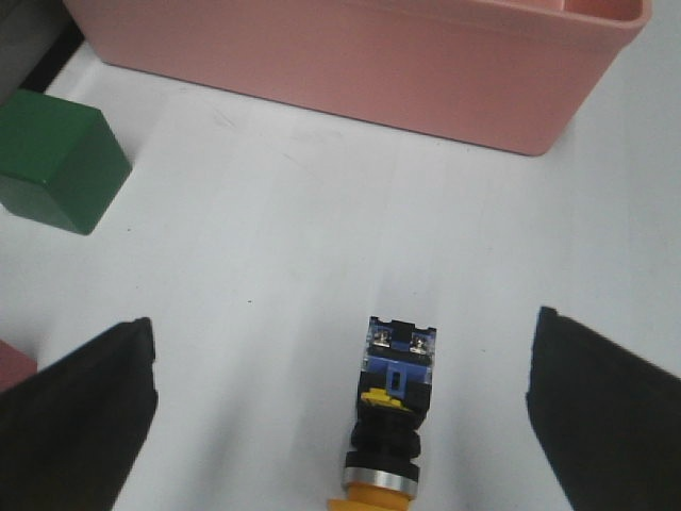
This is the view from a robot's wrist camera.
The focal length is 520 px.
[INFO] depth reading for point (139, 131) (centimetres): 32.4
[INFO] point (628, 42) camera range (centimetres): 22.7
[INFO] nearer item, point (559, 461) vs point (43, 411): point (43, 411)
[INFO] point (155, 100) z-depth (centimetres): 33.7
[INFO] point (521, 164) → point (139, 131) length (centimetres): 23.2
